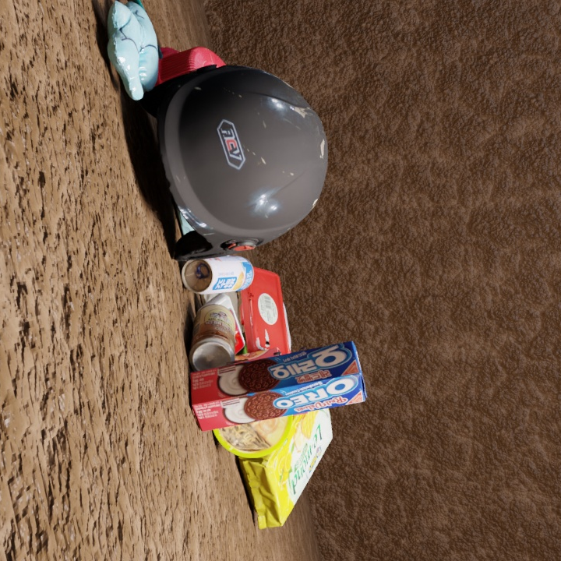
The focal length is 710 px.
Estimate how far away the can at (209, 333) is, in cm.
94.7
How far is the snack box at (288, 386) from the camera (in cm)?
86.7
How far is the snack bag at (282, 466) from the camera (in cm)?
122.1
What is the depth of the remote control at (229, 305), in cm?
109.0
